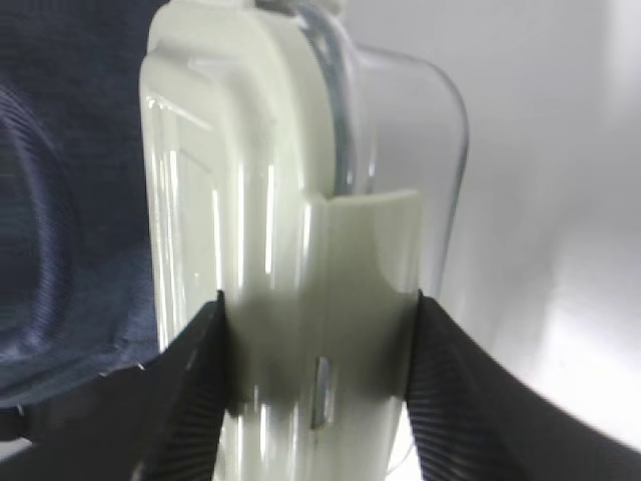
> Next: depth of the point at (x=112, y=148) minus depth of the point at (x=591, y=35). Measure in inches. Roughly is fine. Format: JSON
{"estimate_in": 4}
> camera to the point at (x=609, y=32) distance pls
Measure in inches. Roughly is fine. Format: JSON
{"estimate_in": 4}
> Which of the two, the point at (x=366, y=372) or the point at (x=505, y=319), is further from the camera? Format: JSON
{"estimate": "point at (x=505, y=319)"}
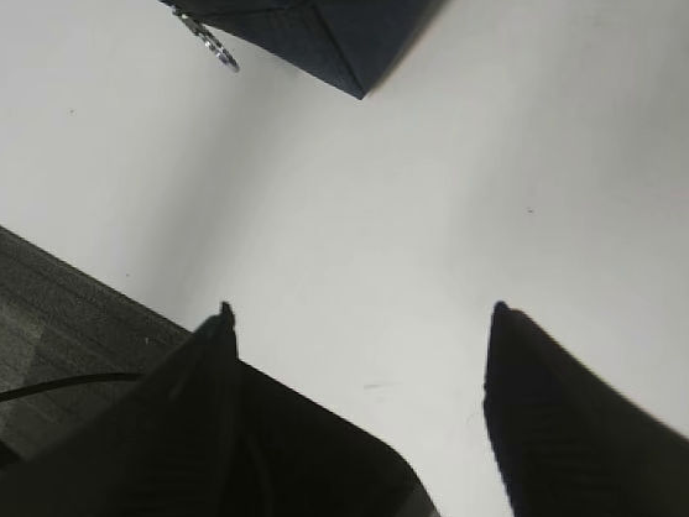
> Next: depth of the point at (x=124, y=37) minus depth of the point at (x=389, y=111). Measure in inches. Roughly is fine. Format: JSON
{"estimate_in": 2}
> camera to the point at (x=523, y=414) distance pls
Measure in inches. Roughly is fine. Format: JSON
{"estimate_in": 4}
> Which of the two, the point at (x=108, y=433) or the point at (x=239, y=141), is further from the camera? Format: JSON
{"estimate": "point at (x=239, y=141)"}
